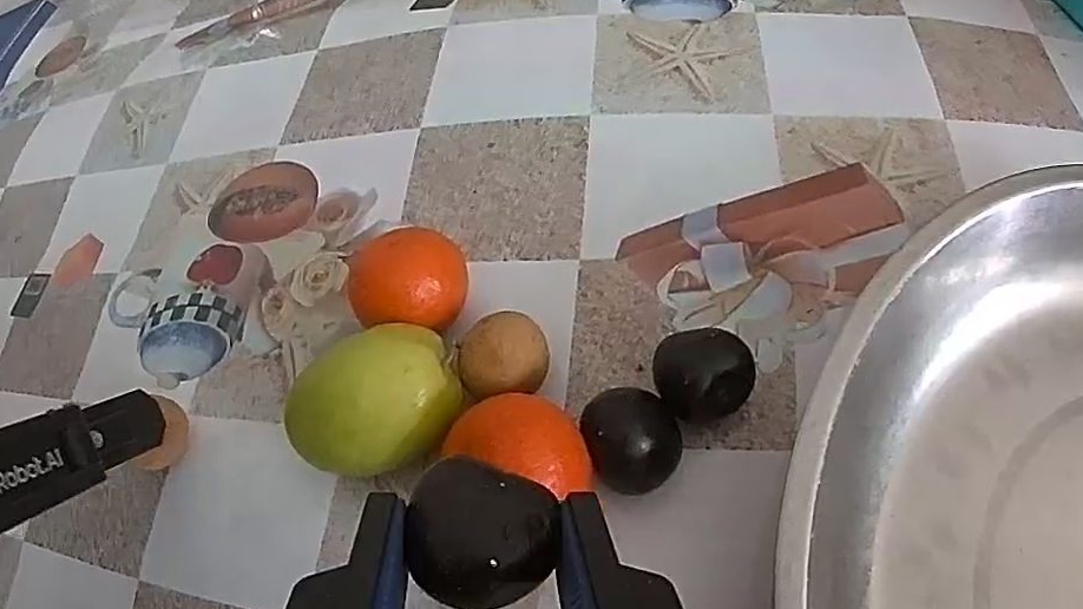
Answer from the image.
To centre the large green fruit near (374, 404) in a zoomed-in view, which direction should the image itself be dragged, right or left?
right
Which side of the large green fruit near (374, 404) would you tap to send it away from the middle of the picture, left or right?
right
